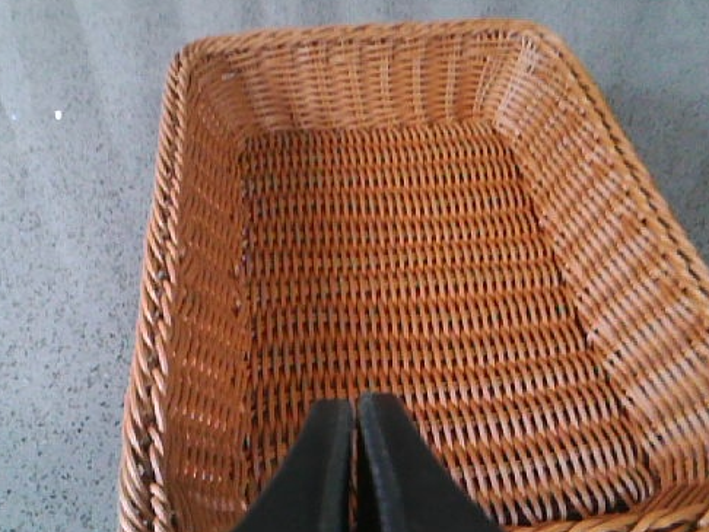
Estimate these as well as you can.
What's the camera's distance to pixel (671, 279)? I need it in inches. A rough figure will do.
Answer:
12 inches
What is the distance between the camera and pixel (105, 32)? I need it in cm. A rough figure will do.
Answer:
57 centimetres
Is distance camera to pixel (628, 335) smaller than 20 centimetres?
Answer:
No
